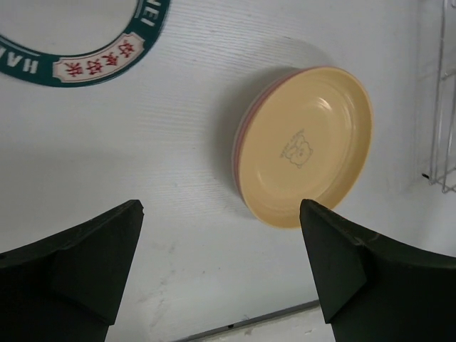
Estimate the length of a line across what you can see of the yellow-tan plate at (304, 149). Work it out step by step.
True size: about 19.3 cm
Opposite edges: (264, 222), (346, 73)
Size in pixels = sqrt((346 - 264)^2 + (222 - 73)^2) = 170 px
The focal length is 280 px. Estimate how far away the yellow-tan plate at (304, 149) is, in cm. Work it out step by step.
Distance from the camera = focal length * true size / size in pixels = 280 * 19.3 / 170 = 31.8 cm
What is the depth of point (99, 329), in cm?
10.1
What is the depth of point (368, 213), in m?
0.492
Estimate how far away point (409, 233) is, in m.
0.582
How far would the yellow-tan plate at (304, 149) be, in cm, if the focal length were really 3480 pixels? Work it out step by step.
Distance from the camera = focal length * true size / size in pixels = 3480 * 19.3 / 170 = 395.1 cm
